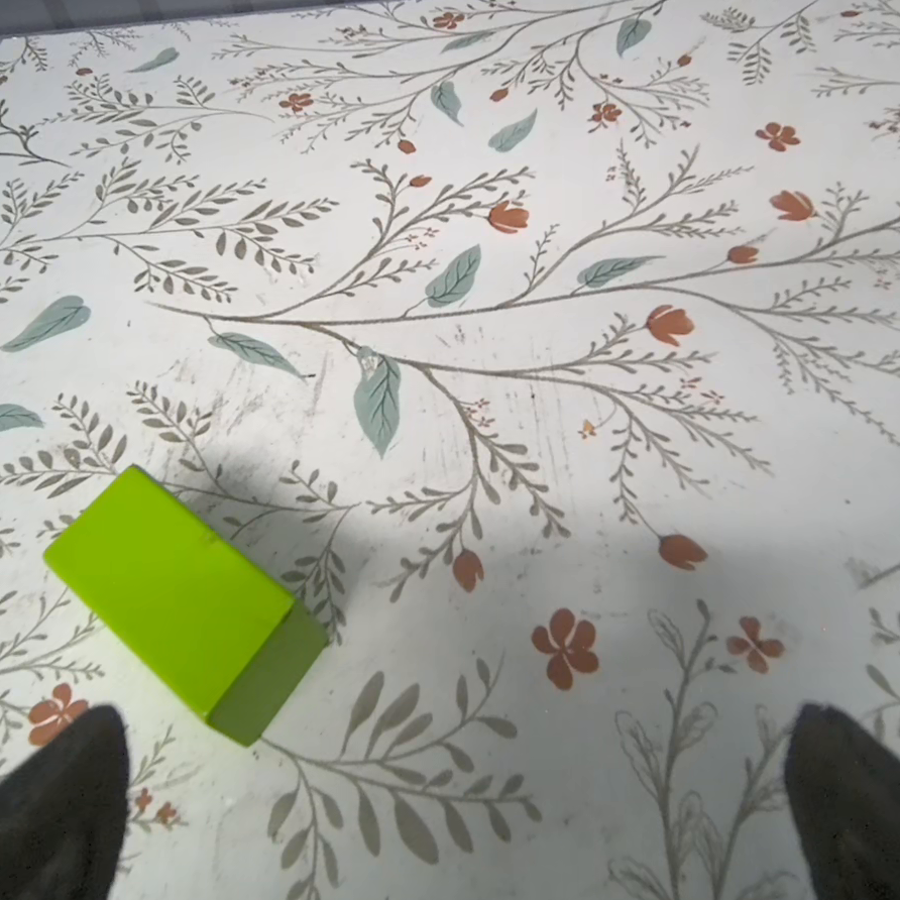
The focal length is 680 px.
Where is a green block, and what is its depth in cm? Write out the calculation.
Location: (211, 623)
Edges: (84, 512), (288, 693)
Apparent size = sqrt((288 - 84)^2 + (693 - 512)^2) = 273 px
Actual size ≈ 6.6 cm
Distance from the camera = focal length * actual size / apparent size = 680 * 6.6 / 273 = 16.4 cm
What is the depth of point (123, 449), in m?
0.22
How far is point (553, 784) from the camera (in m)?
0.15
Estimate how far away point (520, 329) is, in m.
0.23
